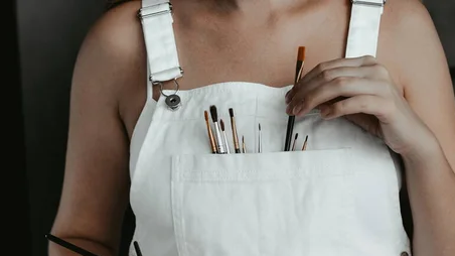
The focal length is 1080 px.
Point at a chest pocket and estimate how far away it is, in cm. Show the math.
Position in the image: (264, 221)
Edge pixels: (175, 223), (350, 217)
Size in the image = √((350 − 175)² + (223 − 217)²) = 175 px
True size ≈ 19.0 cm
Depth = focal length × true size ÷ size in the image = 1080 × 19.0 ÷ 175 = 117.3 cm
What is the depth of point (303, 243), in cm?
116.2
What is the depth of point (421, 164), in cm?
112.8
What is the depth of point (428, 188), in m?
1.14
